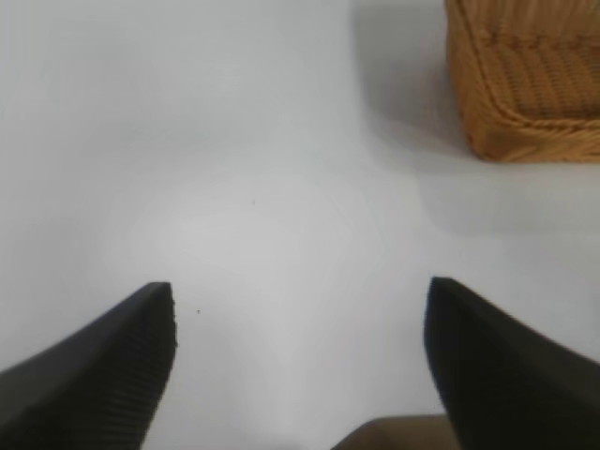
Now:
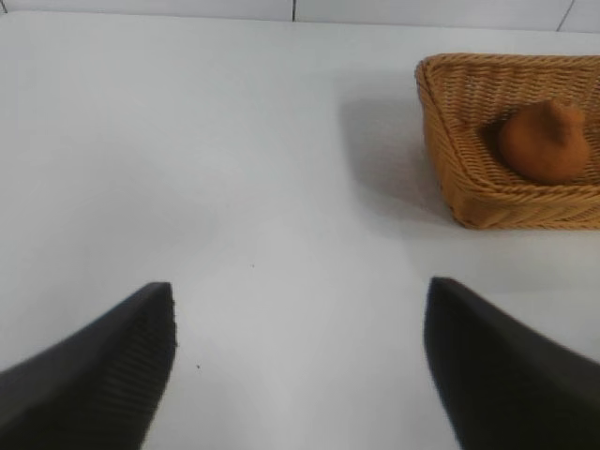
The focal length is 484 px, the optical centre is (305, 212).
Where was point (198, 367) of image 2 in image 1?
[198, 311]
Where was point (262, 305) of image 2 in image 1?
[263, 244]
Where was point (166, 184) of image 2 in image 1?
[157, 106]
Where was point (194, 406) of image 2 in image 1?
[194, 349]
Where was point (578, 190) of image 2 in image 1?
out of view
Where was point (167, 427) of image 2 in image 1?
hidden
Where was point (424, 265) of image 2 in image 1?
[437, 202]
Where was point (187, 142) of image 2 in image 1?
[179, 57]
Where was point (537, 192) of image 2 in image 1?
[571, 127]
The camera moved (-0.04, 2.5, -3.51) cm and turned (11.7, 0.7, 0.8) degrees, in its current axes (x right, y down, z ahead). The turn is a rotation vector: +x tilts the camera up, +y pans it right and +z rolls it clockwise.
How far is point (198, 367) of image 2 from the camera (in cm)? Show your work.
Match in image 1: (198, 311)
Lens distortion: small
Without the rotation = (198, 311) rotated by (-11.7, -0.7, -0.8) degrees = (187, 422)
Disparity in y = 422 - 367 = 55 px
Pixels from centre = 422 - 212 = 210 px
Depth = (focal length × move down - pixels from centre × move ahead) / disparity = (484 × 2.5 - 210 × (-3.51)) / 55 = (1210 - (-737.1)) / 55 = 1947.1 / 55 = 35.4 cm
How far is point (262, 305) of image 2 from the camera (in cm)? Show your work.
Match in image 1: (263, 244)
Lens distortion: small
Without the rotation = (263, 244) rotated by (-11.7, -0.7, -0.8) degrees = (257, 347)
Disparity in y = 347 - 305 = 42 px
Pixels from centre = 347 - 212 = 135 px
Depth = (focal length × move down - pixels from centre × move ahead) / disparity = (484 × 2.5 - 135 × (-3.51)) / 42 = (1210 - (-473.85)) / 42 = 1683.85 / 42 = 40.1 cm
